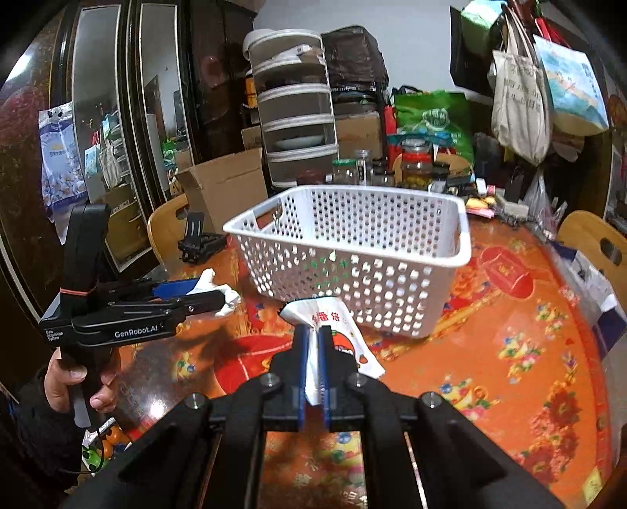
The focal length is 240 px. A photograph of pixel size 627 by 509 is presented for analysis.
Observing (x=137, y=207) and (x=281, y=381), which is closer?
(x=281, y=381)

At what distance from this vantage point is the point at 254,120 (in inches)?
45.23

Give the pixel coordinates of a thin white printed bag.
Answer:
[337, 333]

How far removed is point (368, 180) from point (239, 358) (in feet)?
2.047

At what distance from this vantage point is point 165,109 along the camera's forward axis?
1.758 metres

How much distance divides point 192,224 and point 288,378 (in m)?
0.522

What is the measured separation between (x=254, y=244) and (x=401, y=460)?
0.277m

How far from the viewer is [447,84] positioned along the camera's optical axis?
89.6 cm

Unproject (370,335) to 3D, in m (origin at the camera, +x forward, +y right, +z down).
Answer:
(0.287, 0.075, 0.083)

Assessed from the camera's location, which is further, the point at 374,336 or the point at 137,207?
the point at 137,207

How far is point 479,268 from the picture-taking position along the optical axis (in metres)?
0.355

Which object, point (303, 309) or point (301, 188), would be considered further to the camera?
point (301, 188)

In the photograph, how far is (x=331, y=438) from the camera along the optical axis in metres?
0.185

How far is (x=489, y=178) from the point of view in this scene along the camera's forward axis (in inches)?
34.48

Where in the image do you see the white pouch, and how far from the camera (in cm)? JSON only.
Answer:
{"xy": [231, 299], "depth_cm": 20.8}

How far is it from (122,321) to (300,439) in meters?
0.185

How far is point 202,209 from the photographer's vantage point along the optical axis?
0.557 meters

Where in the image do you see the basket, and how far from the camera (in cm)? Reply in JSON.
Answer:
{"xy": [353, 270], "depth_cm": 23.6}

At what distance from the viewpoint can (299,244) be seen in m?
0.246

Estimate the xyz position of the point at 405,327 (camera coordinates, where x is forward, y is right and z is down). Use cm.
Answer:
(25.3, 10.8, 6.6)
